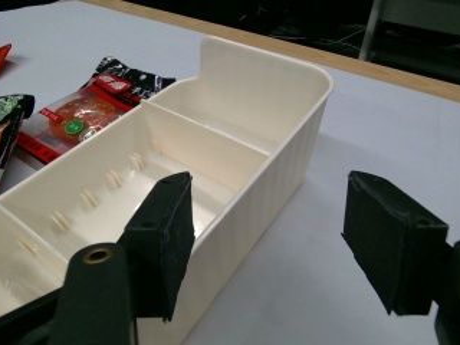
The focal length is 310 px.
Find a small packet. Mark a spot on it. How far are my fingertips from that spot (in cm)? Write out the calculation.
Where the fingertips would meet: pixel (266, 196), depth ≈ 11.2 cm
Small packet: pixel (68, 121), depth ≈ 29.4 cm
Forward = object depth − fingertip depth = 29.4 − 11.2 = 18.2 cm
Right of the fingertips ≈ -17.3 cm
Down from the fingertips ≈ -5.8 cm
Distance = √(forward² + right² + down²) = √(18.2² + (-17.3)² + (-5.8)²) = 25.8 cm
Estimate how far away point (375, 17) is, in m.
1.488
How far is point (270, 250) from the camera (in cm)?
22.4
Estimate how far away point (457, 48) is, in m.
1.801
